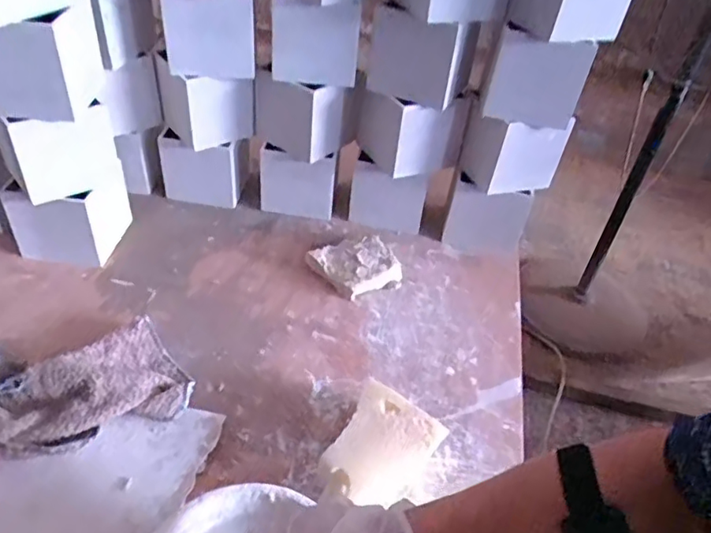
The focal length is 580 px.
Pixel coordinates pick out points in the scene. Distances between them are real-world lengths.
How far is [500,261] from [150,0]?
618 mm

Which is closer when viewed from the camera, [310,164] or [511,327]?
[511,327]

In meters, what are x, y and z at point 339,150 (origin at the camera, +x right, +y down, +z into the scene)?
(-0.025, -0.176, 0.890)

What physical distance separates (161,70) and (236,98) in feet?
0.420

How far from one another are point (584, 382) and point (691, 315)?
1.292 feet

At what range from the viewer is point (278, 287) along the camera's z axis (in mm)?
791

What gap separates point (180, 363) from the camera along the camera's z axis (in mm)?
684

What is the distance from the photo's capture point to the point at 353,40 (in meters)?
0.797

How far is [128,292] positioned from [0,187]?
23.2cm

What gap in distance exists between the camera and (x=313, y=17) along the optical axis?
2.473 ft

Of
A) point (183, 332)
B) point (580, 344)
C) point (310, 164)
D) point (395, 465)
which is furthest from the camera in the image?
point (580, 344)

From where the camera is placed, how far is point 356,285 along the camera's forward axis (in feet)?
2.543

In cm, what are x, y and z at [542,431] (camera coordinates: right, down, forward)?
(44.9, 39.6, 139.9)

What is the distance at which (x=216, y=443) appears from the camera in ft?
1.977

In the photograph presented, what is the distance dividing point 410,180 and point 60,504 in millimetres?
577

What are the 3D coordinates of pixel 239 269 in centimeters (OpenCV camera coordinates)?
(-16.3, 0.4, 82.0)

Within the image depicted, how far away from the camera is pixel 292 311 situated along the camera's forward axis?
75.8cm

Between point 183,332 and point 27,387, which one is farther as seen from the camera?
point 183,332

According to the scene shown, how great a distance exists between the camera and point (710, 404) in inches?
60.08

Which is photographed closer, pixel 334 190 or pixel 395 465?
pixel 395 465

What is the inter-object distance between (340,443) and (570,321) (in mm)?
1255

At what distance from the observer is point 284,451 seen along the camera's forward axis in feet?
1.963

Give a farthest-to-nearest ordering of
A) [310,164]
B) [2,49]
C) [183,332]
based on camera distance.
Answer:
[310,164]
[183,332]
[2,49]
